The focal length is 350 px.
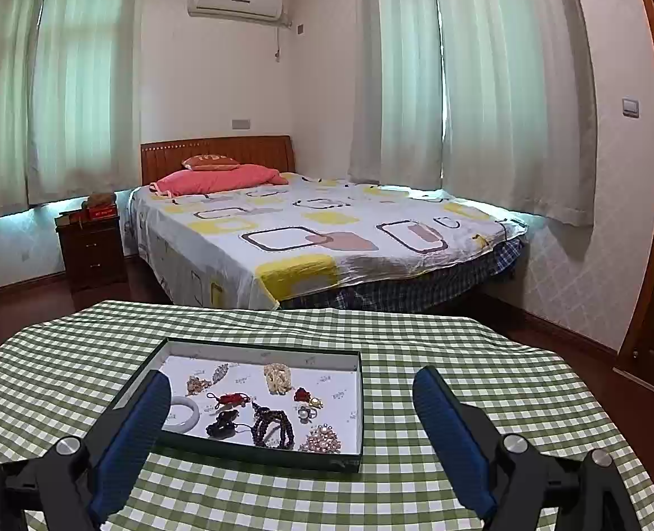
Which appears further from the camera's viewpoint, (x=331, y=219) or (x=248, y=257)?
(x=331, y=219)

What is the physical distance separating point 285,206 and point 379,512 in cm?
141.6

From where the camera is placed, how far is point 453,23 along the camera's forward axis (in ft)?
4.949

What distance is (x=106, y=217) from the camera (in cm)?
193.9

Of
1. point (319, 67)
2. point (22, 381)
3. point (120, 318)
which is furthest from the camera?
point (319, 67)

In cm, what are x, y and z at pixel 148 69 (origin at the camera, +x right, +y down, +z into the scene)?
(-135.5, -158.8, 214.1)

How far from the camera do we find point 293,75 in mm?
2868

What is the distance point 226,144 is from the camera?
106.77 inches

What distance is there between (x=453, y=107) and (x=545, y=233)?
826 mm

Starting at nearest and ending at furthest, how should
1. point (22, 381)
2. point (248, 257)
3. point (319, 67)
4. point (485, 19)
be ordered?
point (22, 381) → point (248, 257) → point (485, 19) → point (319, 67)

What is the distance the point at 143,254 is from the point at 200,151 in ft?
3.585

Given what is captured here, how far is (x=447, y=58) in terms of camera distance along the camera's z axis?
5.334ft

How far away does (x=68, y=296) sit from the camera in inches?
73.57

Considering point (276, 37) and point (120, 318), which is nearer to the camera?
point (120, 318)

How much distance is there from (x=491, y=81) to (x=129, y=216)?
251.2 centimetres

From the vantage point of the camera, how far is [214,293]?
3.148 feet

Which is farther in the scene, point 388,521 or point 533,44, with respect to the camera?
point 533,44

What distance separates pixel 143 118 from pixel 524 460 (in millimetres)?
2889

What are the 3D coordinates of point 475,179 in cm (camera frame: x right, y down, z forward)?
(80.1, -46.4, 169.3)

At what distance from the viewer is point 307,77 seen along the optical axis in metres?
2.729

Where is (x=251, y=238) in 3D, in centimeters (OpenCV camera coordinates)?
(-22.5, -8.3, 101.6)

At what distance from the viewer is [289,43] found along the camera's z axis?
2781 mm

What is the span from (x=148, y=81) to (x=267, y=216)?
191.3cm
